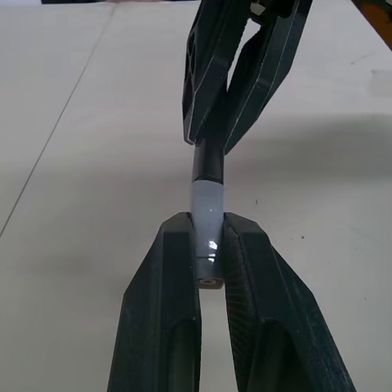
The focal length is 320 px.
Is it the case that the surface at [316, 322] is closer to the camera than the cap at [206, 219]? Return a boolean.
true
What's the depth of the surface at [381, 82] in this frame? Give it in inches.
Maybe 14.7 inches.
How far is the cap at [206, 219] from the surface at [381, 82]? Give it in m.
roughly 0.374 meters
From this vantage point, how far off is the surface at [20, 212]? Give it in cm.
It's about 23.1 centimeters away.
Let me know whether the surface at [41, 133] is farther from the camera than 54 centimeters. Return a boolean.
false
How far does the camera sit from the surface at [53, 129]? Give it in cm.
About 30.0 centimeters.
